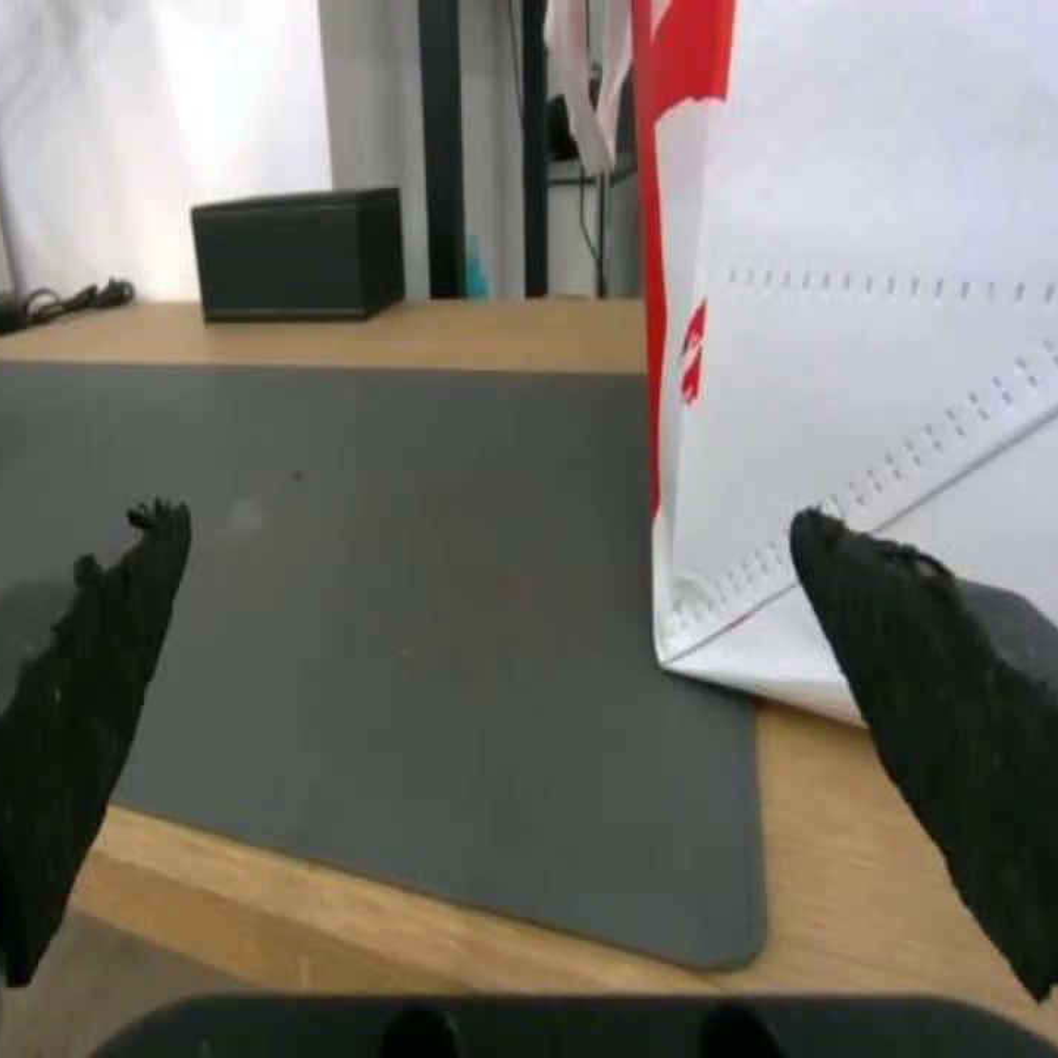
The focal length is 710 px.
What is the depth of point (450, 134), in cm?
91.6
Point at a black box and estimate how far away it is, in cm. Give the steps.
Pixel: (287, 254)
Edge pixels: (199, 264), (401, 251)
Span in pixels = √((401 − 199)² + (264 − 251)²) = 202 px
Real span ≈ 22.7 cm
Distance = focal length × real span / span in pixels = 710 × 22.7 / 202 = 79.8 cm
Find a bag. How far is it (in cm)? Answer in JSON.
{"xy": [889, 185], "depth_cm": 17.3}
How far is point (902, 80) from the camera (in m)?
0.168
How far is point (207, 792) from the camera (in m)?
0.225
